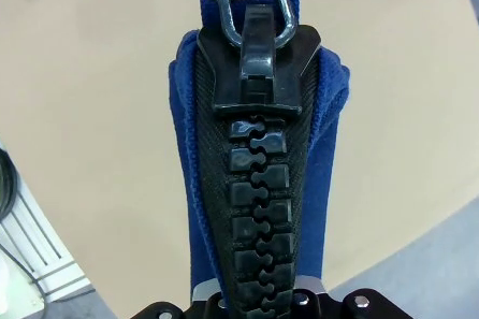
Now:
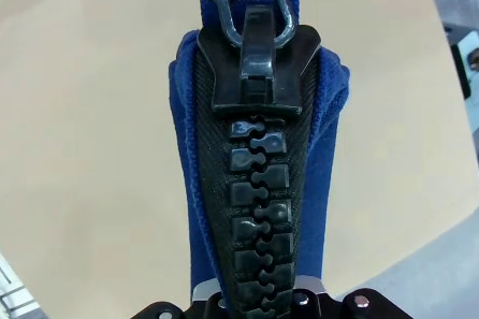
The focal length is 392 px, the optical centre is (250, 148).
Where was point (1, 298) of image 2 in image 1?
[36, 281]
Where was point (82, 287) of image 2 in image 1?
[133, 254]
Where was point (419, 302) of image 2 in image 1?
[439, 295]
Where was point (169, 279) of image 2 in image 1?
hidden
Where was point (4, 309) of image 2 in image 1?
[39, 294]
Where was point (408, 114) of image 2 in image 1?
[444, 78]
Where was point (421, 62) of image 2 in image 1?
[453, 30]
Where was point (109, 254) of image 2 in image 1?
[164, 216]
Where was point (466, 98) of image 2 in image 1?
out of view
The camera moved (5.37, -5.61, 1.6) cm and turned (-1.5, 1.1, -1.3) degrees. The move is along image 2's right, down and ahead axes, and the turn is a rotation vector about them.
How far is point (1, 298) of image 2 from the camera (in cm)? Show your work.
Match in image 1: (36, 281)
Lens distortion: too large to triangulate
Depth ≈ 53.1 cm
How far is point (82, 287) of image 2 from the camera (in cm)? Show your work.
Match in image 1: (133, 254)
Lens distortion: too large to triangulate
Depth ≈ 41.8 cm
